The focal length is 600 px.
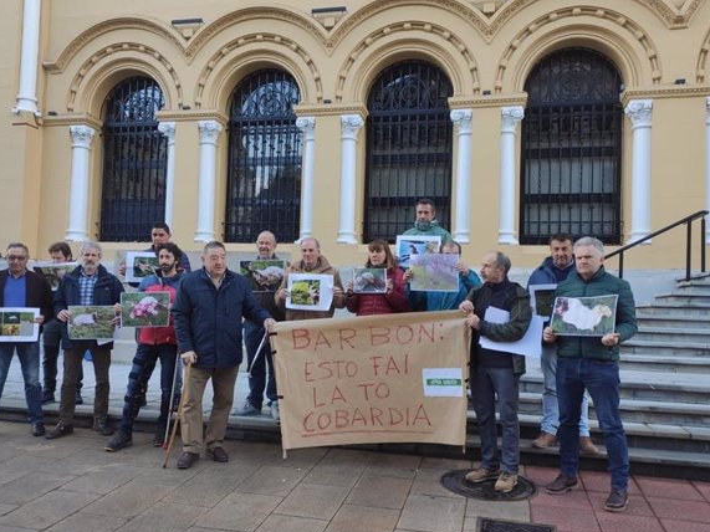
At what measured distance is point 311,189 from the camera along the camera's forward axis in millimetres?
11526

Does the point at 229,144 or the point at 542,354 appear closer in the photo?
the point at 542,354

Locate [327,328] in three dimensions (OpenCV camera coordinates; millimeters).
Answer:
(-250, 573, 5436)

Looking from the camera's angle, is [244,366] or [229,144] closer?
[244,366]

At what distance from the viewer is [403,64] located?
11.7 meters

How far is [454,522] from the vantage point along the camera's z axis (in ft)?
13.9

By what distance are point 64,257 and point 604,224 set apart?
881cm

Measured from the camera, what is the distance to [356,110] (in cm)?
1133

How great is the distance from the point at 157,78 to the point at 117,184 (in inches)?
96.0

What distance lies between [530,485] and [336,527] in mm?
1824

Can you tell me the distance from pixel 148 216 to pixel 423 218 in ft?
26.5

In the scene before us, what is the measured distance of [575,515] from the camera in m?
4.42

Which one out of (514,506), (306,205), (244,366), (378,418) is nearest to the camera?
(514,506)

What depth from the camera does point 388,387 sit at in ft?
17.7

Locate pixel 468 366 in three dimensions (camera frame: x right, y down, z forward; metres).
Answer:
(0.99, 0.88, 5.26)

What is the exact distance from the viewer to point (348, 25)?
11431mm

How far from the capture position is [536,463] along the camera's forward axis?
551 centimetres

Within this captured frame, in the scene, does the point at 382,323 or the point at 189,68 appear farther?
the point at 189,68

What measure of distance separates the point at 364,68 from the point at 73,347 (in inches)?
297

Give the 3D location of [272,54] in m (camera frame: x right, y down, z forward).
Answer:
(-1.62, -4.19, 11.84)

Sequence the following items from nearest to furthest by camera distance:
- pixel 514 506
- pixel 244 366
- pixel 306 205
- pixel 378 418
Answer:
pixel 514 506 → pixel 378 418 → pixel 244 366 → pixel 306 205

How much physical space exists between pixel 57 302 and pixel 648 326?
7699 mm

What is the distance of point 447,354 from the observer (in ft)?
17.5
